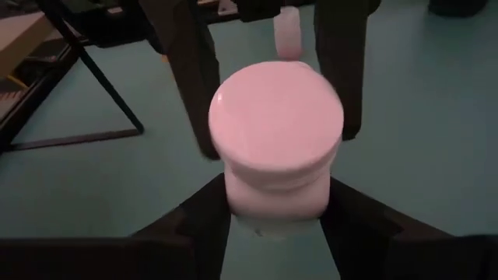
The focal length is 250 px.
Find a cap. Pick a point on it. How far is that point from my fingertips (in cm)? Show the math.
Where the fingertips would meet: at (274, 186), depth ~ 11.0 cm
Cap: at (276, 117), depth ~ 6.9 cm
Forward = object depth - fingertip depth = 6.9 - 11.0 = -4.1 cm
Right of the fingertips ~ -0.3 cm
Down from the fingertips ~ -2.6 cm
Distance = sqrt(forward**2 + right**2 + down**2) = sqrt((-4.1)**2 + (-0.3)**2 + (-2.6)**2) = 4.9 cm
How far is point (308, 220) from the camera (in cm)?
8.5
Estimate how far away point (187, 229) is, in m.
0.06
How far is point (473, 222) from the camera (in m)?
0.18
